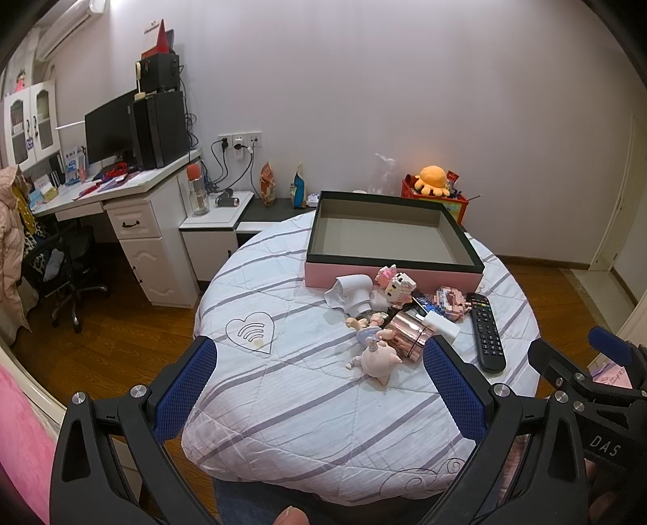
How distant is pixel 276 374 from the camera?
0.258 m

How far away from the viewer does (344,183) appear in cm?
131.2

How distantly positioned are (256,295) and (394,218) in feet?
1.152

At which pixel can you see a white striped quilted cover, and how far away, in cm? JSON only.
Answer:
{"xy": [303, 404], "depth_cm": 23.1}

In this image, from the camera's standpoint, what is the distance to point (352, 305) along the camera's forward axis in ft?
1.031

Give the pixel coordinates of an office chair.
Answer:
[69, 271]

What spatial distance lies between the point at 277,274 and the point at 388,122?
110.2cm

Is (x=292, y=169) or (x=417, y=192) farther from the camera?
(x=292, y=169)

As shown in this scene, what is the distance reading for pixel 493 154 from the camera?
1.101 m

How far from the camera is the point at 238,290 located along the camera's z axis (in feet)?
1.188

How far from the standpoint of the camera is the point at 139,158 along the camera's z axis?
874 mm

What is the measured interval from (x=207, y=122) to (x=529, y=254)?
8.215 ft

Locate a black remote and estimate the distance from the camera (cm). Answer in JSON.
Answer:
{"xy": [487, 333], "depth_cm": 28.1}

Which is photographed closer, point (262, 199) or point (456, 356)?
point (456, 356)

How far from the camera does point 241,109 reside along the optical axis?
1.069m

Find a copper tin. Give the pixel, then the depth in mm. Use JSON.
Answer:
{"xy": [409, 335], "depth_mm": 265}

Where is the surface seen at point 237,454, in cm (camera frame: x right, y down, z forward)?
(-8.6, 20.2, 19.9)

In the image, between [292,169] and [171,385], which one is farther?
[292,169]

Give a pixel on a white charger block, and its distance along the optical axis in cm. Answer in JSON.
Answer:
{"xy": [441, 325], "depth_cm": 27.3}

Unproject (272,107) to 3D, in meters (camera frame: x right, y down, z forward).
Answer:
(-0.227, -0.804, 1.064)

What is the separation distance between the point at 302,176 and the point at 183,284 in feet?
2.781

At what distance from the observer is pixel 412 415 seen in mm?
216
